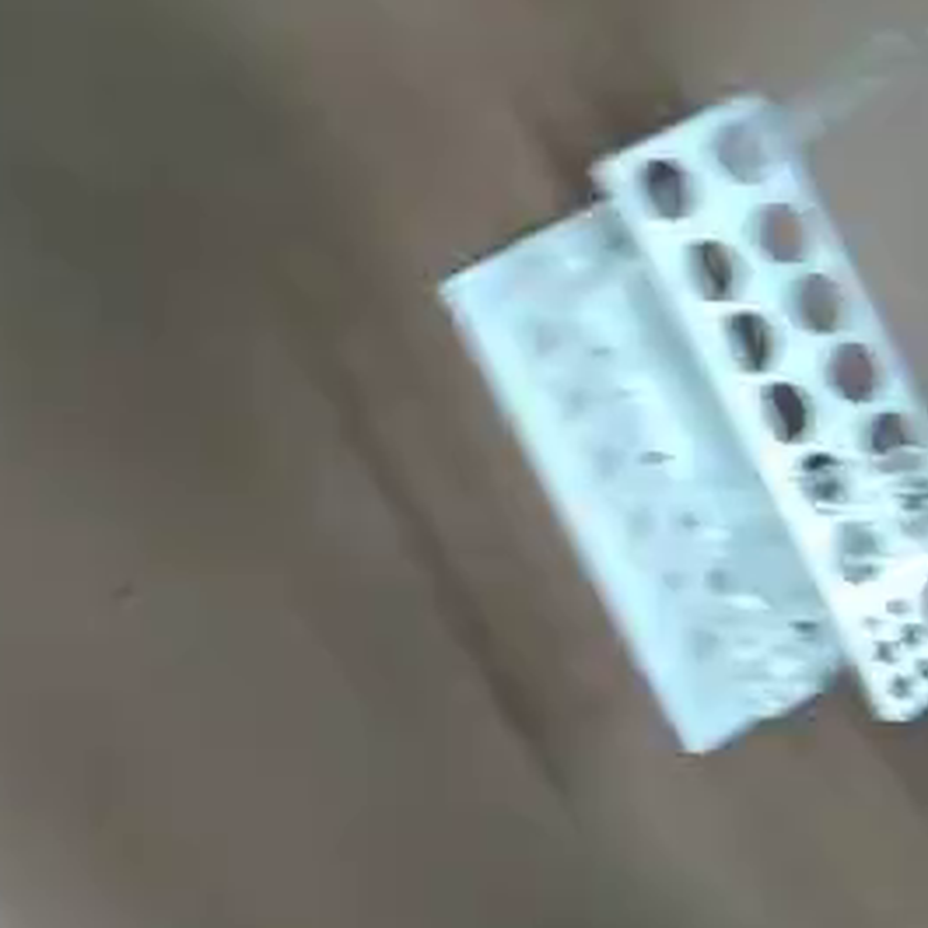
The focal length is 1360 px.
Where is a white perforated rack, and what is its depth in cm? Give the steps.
Position in the image: (744, 320)
Edges: (571, 534), (904, 363)
Size in pixels = √((904 − 571)² + (534 − 363)²) = 374 px
Physical size ≈ 15.0 cm
Depth = focal length × physical size / size in pixels = 1360 × 15.0 / 374 = 54.5 cm
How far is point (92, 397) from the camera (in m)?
0.521
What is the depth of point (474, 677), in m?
0.548
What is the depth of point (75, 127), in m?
0.528
